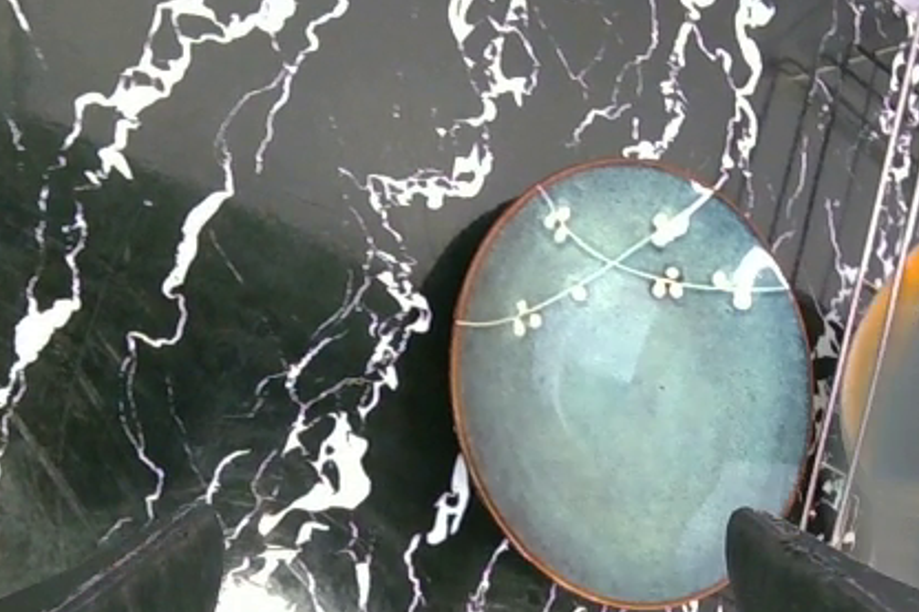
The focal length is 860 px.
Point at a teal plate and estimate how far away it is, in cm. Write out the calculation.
Pixel: (632, 389)
Edge pixels: (630, 162), (630, 606)
Span in the image = 606 − 162 = 444 px
Physical span ≈ 20.8 cm
Depth = focal length × physical span / span in the image = 860 × 20.8 / 444 = 40.3 cm
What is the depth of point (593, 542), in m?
0.398
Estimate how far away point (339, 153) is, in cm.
36.7
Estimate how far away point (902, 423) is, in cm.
41.7
